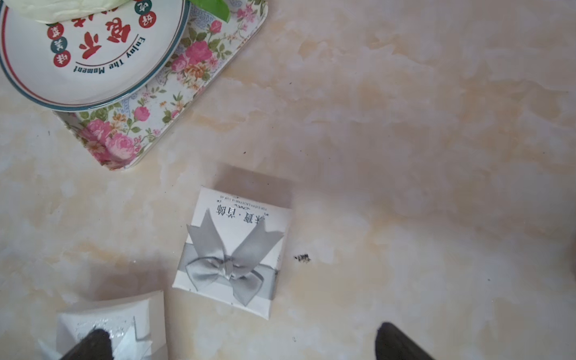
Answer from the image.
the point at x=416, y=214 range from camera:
24.3 cm
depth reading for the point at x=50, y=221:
22.0 cm
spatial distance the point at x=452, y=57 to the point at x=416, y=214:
13.9 cm
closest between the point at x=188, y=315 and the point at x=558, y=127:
the point at x=188, y=315
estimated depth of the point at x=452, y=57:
27.6 cm
